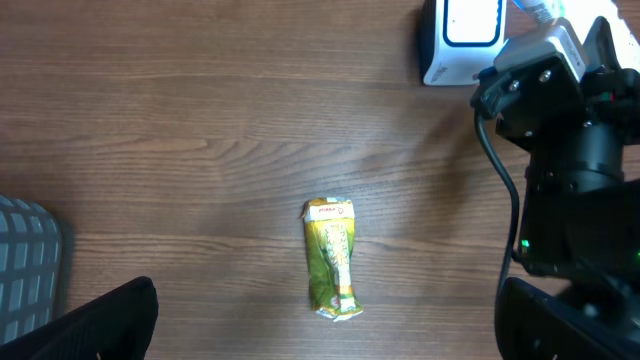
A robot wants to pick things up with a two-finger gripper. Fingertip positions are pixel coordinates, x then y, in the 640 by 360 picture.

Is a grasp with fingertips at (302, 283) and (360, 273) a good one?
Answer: Yes

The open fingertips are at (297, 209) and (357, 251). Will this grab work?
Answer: Yes

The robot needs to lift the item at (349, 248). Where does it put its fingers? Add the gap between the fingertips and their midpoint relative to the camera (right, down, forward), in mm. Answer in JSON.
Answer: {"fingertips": [[294, 254], [366, 251]], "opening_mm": 86, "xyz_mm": [10, 85, 383]}

